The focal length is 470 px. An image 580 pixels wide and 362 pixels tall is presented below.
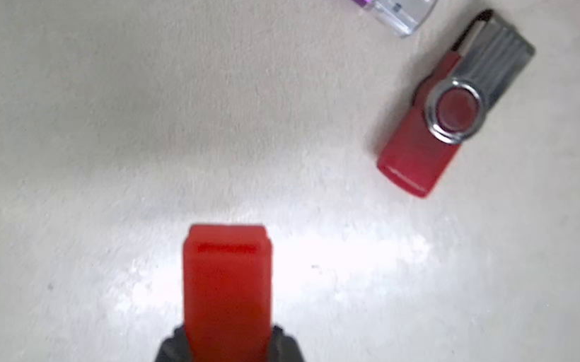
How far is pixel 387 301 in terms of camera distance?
0.538 ft

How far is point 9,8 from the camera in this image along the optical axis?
0.395ft

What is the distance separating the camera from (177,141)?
5.44 inches

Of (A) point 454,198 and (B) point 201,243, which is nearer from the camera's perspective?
(B) point 201,243

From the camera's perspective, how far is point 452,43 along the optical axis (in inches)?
5.55

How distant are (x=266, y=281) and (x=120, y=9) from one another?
0.285ft

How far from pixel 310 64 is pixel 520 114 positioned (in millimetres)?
66

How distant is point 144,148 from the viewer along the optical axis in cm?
13.7

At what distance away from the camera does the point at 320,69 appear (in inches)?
5.42

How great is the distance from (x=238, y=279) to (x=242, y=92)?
7.0 centimetres

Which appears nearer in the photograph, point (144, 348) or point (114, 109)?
point (114, 109)

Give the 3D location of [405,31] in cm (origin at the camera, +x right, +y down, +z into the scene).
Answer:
(3.2, -4.1, 13.5)

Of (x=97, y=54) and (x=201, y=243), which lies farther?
(x=97, y=54)

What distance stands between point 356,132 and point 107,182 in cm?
7.6

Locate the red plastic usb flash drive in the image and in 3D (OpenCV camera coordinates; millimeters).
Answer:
(226, 274), at (-11, 13, 78)

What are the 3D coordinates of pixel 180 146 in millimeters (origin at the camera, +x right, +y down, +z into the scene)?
(-33, -10, 139)

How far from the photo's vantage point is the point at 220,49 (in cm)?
13.2

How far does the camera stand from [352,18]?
0.135 metres
